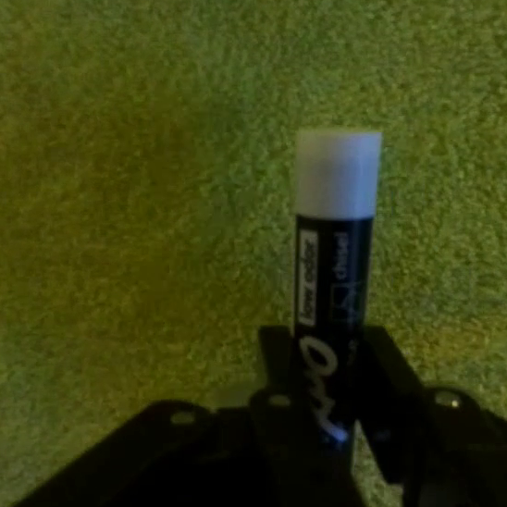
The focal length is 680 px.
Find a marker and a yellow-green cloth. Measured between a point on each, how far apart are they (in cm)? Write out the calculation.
Marker: at (336, 151), depth: about 14.6 cm
Yellow-green cloth: at (11, 109), depth: about 18.8 cm
Gap in the image plane: about 8.4 cm
Depth gap = 18.8 - 14.6 = 4.2 cm
Straight-line distance = sqrt(gap in the image plane^2 + depth gap^2) = sqrt(8.4^2 + 4.2^2) = 9.4 cm
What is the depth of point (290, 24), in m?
0.170
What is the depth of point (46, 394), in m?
0.210
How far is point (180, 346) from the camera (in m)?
0.198
